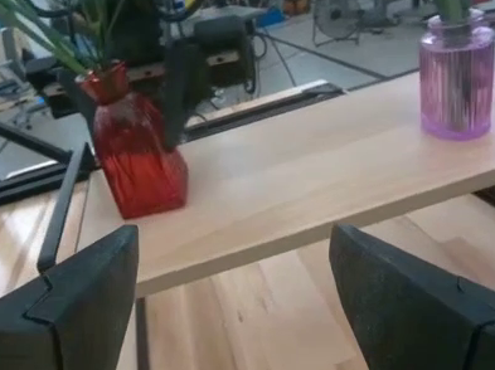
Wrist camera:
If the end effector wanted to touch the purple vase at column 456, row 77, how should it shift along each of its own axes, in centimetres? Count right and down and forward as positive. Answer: +16.6, -1.7, +18.5
